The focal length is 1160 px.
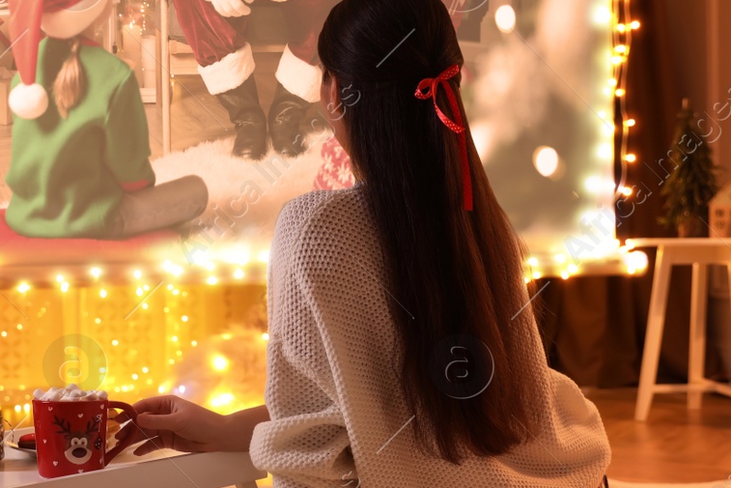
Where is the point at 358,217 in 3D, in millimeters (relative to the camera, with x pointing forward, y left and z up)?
(1429, 9, 32)

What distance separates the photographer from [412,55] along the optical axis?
1.41m

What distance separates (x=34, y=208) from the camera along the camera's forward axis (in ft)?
11.3

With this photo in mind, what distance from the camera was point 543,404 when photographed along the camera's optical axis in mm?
1551

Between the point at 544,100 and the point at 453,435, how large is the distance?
262 cm

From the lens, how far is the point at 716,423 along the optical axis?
388cm

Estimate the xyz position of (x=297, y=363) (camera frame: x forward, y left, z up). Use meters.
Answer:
(1.44, 0.08, -0.15)

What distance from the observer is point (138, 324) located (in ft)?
13.2

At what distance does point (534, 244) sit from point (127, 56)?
4.87ft

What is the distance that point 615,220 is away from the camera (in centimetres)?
402

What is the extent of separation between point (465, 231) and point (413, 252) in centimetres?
7

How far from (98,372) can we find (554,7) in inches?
78.0

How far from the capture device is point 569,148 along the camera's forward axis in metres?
3.95

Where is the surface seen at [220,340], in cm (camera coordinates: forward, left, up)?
(365, 46, -30)

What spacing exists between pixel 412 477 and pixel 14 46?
2.39 m

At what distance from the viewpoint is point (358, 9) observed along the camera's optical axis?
1.42 metres

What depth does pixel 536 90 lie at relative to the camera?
3910 millimetres

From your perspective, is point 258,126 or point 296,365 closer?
point 296,365

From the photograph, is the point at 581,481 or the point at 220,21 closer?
the point at 581,481

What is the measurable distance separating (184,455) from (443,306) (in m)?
0.45

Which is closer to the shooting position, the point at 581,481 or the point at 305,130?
the point at 581,481
